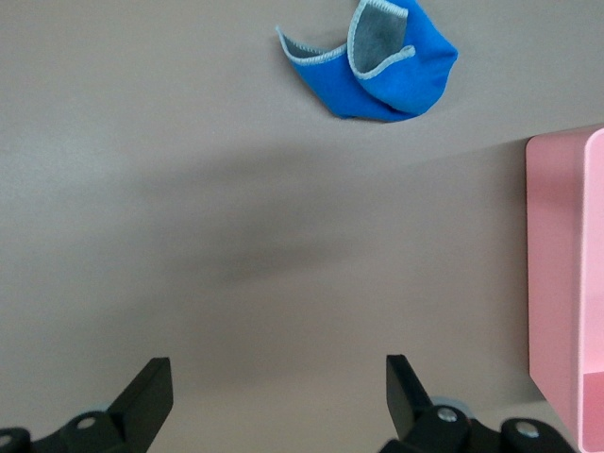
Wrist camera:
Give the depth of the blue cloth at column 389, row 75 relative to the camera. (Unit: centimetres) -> 29.2 centimetres or so.
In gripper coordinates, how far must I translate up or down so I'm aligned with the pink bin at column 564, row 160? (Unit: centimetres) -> Go 10.0 centimetres up.
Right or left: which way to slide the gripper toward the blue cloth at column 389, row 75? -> Easy: right.
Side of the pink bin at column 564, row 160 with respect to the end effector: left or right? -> Right for the pink bin.
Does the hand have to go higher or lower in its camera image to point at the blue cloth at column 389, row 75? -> Should be up.
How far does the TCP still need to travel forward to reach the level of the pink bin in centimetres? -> 16.2 centimetres forward.
